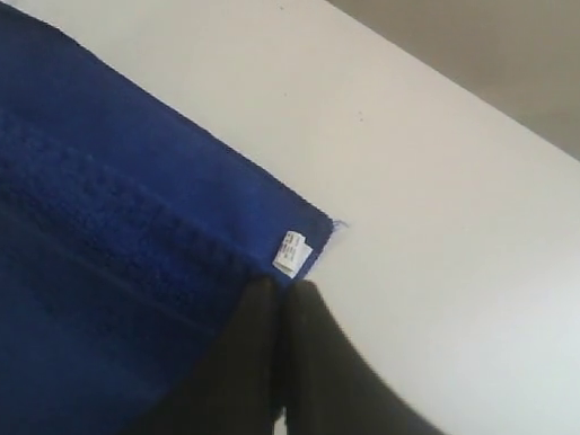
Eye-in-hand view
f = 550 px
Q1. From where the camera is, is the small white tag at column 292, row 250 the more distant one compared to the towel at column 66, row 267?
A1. yes

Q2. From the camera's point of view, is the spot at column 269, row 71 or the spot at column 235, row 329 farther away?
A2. The spot at column 269, row 71 sits farther back.

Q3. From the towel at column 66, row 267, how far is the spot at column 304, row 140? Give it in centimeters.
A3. Estimated: 18.9 cm.

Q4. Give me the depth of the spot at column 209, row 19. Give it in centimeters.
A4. It's roughly 44.3 cm from the lens.

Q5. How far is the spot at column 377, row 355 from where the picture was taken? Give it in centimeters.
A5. That's 35.6 cm.

